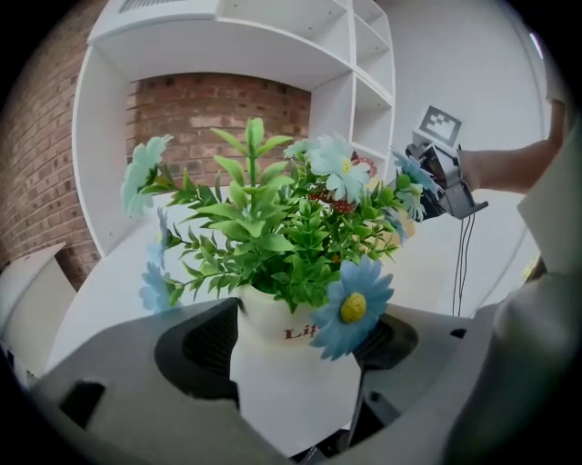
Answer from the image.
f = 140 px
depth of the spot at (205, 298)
About 0.154 metres

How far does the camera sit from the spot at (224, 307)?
About 0.072 metres

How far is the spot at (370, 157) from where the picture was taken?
About 0.522 metres

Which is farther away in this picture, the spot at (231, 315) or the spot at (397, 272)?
The spot at (397, 272)

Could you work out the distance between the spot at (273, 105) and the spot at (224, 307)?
About 0.713 metres

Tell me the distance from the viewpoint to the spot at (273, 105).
About 0.469 metres

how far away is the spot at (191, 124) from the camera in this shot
About 0.367 metres

